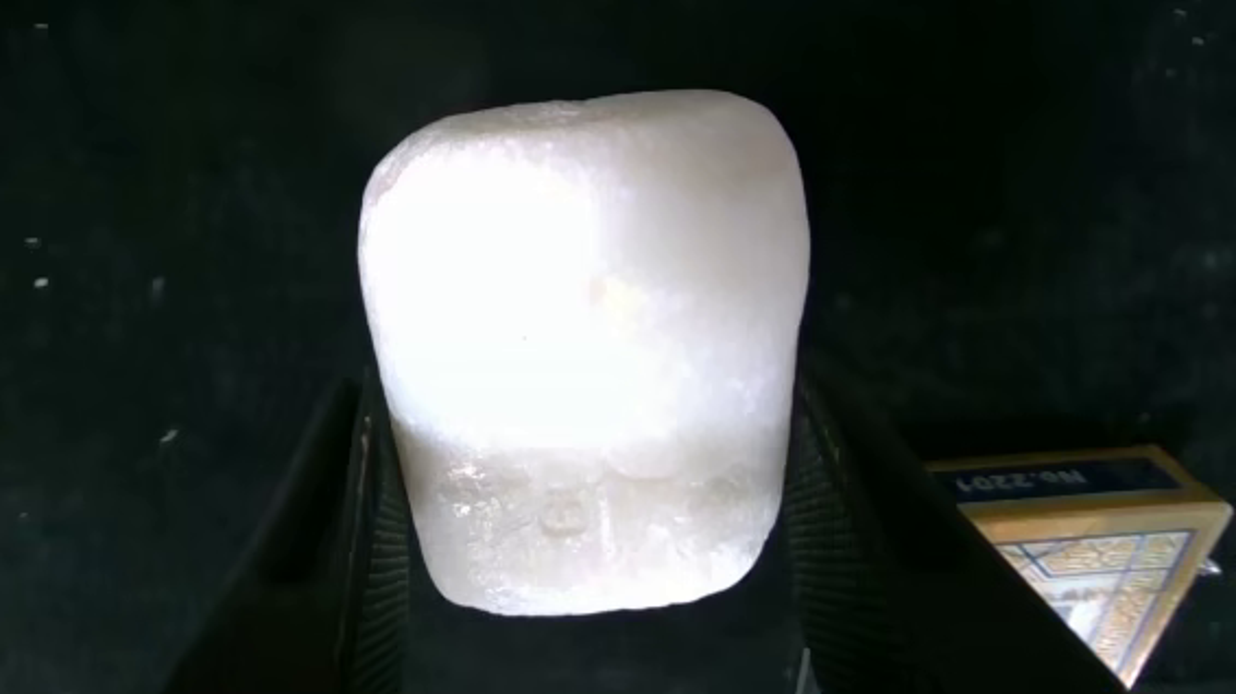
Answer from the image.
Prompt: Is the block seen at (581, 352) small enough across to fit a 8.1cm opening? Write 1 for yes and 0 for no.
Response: 1

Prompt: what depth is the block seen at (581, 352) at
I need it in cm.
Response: approx. 9.9cm

